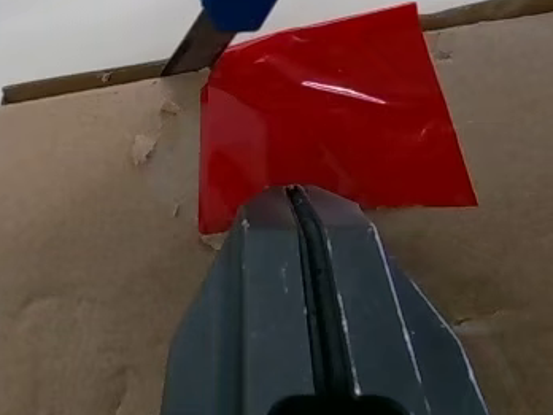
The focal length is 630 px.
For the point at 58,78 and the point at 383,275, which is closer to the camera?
the point at 383,275

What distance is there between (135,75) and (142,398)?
7.0 centimetres

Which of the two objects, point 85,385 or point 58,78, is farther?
point 58,78

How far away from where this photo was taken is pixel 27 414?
93 mm

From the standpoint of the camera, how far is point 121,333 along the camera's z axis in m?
0.099

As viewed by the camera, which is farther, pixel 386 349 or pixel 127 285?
pixel 127 285

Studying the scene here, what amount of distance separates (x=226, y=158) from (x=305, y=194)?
28mm

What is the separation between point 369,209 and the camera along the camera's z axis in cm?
10.4

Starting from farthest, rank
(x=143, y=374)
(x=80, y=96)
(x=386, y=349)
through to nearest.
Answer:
(x=80, y=96)
(x=143, y=374)
(x=386, y=349)

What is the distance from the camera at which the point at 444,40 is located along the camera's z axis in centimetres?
12.7

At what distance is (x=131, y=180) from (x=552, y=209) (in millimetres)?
74

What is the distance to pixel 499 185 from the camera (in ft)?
0.351

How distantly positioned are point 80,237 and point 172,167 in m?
0.021

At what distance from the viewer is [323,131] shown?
0.108m

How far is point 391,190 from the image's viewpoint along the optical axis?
104mm

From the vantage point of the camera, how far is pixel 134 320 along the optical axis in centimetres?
10.1

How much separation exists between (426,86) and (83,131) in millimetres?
68

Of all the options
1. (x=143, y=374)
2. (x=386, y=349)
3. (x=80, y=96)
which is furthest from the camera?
(x=80, y=96)

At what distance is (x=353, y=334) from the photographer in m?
0.064

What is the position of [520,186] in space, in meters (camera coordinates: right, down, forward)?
(0.041, -0.004, 0.106)

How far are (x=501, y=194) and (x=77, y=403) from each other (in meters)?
0.075

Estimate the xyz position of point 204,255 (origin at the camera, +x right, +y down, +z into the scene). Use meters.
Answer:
(-0.012, 0.008, 0.105)

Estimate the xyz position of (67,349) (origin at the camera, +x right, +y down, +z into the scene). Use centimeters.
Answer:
(-3.3, 2.2, 9.9)
